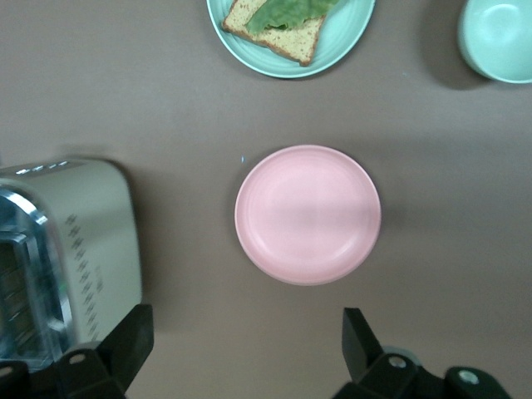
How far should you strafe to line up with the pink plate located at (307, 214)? From here, 6.7 centimetres to the right.
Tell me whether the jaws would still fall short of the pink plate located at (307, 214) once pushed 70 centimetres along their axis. No.
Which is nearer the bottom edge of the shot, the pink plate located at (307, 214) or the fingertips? The fingertips are nearer the bottom of the shot than the pink plate located at (307, 214).
